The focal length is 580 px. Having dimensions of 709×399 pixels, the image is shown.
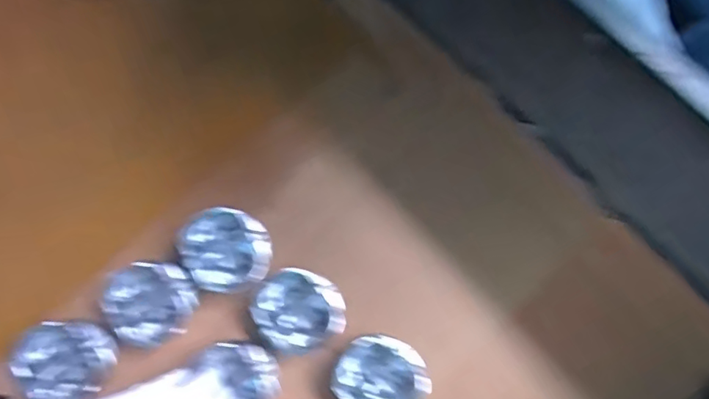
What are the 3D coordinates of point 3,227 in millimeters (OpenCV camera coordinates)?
(-450, 36, 744)

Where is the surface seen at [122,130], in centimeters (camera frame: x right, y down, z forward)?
(-30.8, -9.2, 77.1)

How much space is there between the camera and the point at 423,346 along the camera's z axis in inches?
25.45

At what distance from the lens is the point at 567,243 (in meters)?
0.63

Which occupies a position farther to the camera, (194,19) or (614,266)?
(194,19)

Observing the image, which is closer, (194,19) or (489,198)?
(489,198)

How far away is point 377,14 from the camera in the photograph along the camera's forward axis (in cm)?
69.8

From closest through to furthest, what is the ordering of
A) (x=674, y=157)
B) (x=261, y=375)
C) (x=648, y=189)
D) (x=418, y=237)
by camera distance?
(x=674, y=157)
(x=648, y=189)
(x=261, y=375)
(x=418, y=237)

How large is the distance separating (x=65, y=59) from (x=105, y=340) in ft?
1.19

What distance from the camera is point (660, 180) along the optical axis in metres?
0.49

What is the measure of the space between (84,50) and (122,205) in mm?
202

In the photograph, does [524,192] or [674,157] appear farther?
[524,192]

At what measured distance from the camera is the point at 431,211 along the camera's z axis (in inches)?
26.01

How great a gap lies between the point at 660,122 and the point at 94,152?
65.9cm

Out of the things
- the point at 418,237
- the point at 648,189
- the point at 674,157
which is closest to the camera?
the point at 674,157

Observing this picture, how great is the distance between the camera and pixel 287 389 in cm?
62.7

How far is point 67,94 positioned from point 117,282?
286 millimetres

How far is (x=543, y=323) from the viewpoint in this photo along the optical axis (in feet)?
2.08

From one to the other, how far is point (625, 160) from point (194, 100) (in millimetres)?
539

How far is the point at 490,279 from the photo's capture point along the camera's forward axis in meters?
0.65

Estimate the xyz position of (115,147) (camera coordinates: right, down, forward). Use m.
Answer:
(-0.316, -0.069, 0.768)

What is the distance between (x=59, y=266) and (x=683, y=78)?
727 mm

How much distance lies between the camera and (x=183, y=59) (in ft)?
2.52
